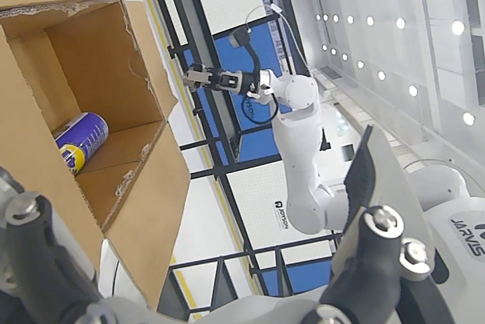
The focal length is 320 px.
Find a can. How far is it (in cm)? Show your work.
Location: (83, 135)
Endpoints: (64, 126), (95, 152)
Size in pixels = √((95 - 64)² + (152 - 126)²) = 40 px
Real size ≈ 6.0 cm
Distance from the camera = focal length × real size / size in pixels = 320 × 6.0 / 40 = 48.0 cm
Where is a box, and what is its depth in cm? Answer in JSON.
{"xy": [59, 47], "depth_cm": 56.1}
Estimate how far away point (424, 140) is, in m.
5.244
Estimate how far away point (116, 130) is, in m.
0.608
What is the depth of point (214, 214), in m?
3.332
